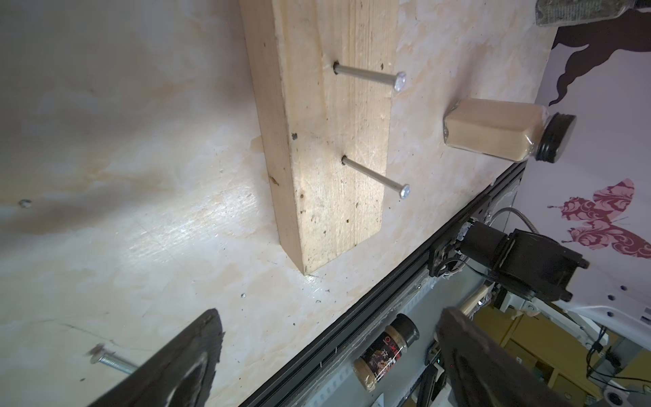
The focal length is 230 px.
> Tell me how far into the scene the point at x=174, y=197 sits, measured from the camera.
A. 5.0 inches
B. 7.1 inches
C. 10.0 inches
A
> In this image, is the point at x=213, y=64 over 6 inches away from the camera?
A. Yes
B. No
B
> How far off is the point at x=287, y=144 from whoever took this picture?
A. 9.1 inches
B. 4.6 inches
B
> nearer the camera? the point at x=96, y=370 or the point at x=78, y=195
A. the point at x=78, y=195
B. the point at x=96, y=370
A
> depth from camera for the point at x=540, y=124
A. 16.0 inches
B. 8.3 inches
B
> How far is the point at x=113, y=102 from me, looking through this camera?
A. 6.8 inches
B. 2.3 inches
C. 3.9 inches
C
